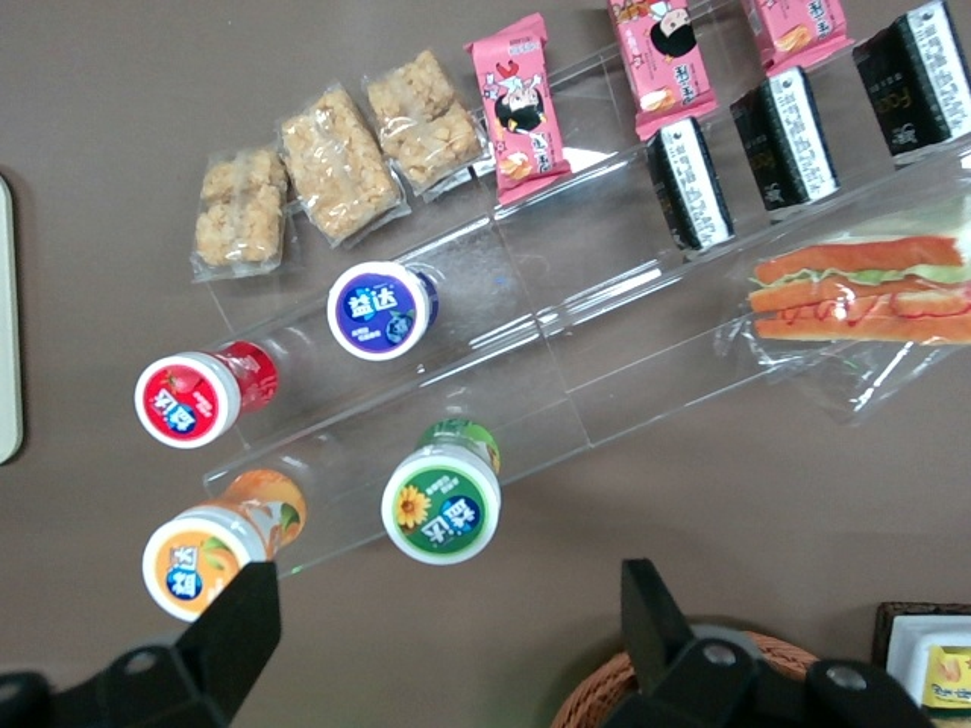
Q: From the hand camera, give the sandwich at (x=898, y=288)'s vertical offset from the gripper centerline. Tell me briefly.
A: Should be 7.3cm up.
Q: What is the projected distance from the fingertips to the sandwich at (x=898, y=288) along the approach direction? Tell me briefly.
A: Approximately 10.8cm.
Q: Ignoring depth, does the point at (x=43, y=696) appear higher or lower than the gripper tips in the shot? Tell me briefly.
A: In the shot, the point at (x=43, y=696) appears lower than the gripper tips.
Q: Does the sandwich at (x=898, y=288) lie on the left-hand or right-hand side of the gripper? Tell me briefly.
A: Easy: right.
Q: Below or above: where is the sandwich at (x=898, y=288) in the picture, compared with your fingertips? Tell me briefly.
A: In the picture, the sandwich at (x=898, y=288) is above the fingertips.
